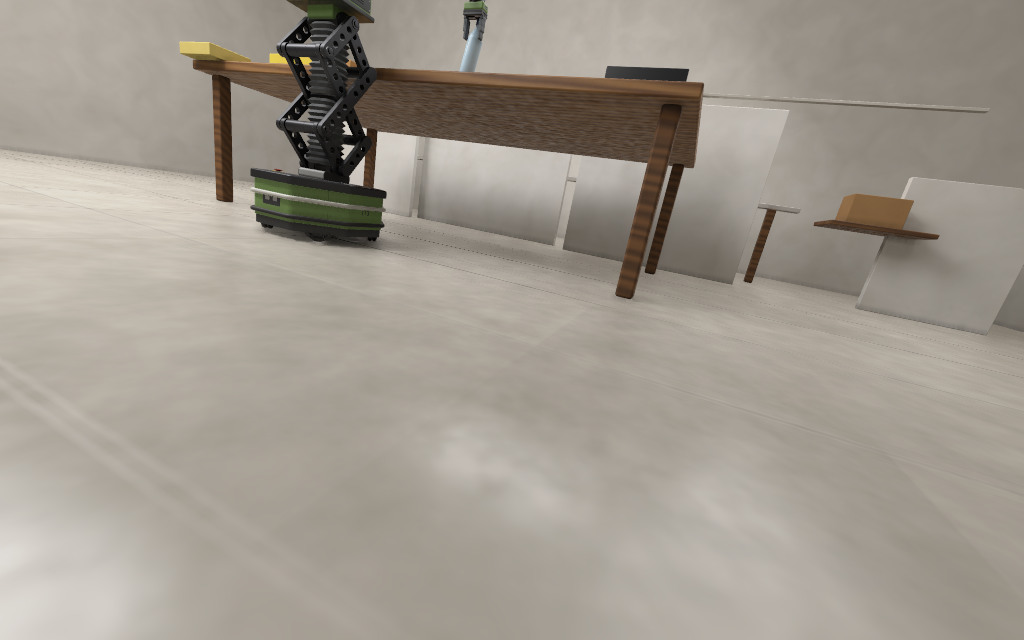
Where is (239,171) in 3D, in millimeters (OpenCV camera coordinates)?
(-3648, -1988, 5243)

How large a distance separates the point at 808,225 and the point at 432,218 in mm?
3966

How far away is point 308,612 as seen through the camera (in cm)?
25.0

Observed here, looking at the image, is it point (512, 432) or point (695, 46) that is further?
point (695, 46)

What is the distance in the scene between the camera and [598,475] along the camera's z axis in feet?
1.433

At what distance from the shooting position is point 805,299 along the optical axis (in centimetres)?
281.7

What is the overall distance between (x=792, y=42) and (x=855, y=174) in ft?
4.798

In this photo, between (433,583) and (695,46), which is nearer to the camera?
(433,583)

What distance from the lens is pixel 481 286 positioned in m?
1.314

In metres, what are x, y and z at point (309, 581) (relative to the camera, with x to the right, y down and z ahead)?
(-0.139, 0.179, 0.269)

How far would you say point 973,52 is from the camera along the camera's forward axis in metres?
3.444

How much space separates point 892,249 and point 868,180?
1793 millimetres

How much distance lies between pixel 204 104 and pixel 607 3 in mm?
4904

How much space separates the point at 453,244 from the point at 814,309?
2.179m

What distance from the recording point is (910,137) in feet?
12.148

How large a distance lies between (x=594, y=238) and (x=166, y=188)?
3.091 meters

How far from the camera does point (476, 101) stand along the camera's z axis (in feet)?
5.991

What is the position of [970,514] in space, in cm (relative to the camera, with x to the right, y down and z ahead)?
(57.3, 24.3, 49.0)

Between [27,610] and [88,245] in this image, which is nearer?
[27,610]

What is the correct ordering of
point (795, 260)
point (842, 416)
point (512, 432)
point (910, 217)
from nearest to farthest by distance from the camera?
point (512, 432)
point (842, 416)
point (910, 217)
point (795, 260)

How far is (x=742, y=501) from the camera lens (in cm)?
43.6

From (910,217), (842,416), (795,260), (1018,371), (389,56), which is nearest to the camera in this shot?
(842,416)

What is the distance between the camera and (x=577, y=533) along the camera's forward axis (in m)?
0.351
